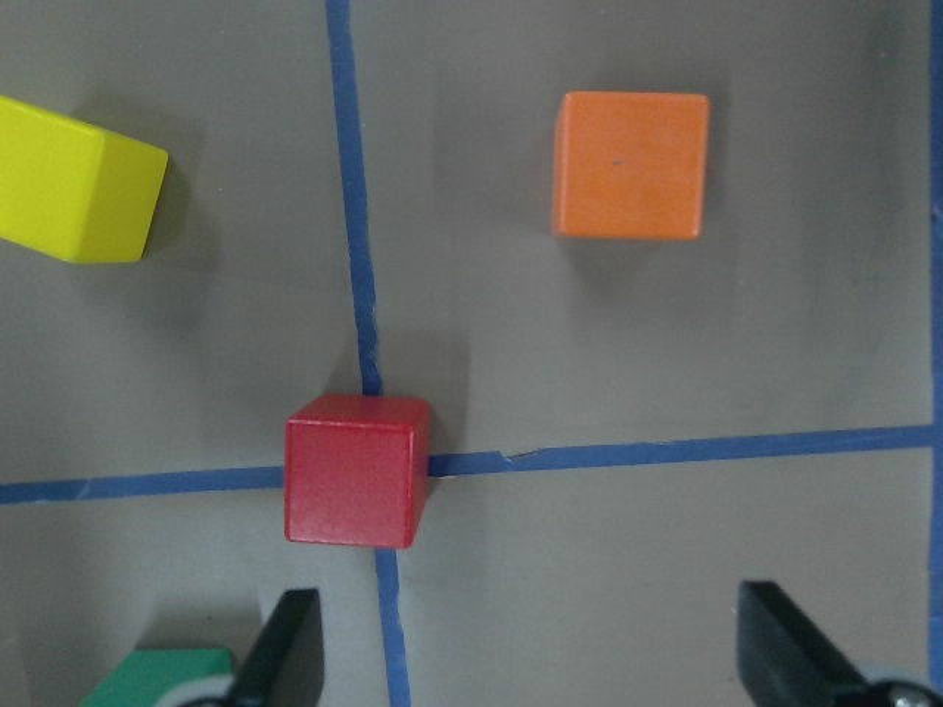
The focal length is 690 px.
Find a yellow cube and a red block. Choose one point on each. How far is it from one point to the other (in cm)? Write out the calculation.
Yellow cube: at (80, 184), depth ≈ 24.7 cm
Red block: at (355, 448), depth ≈ 25.8 cm
Offset in the image plane ≈ 13.8 cm
Depth offset = 25.8 − 24.7 = 1.1 cm
Distance = √(offset in the image plane² + depth offset²) = √(13.8² + 1.1²) = 13.8 cm
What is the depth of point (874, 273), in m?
0.29
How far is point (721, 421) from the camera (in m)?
0.30
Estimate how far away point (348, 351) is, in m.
0.30
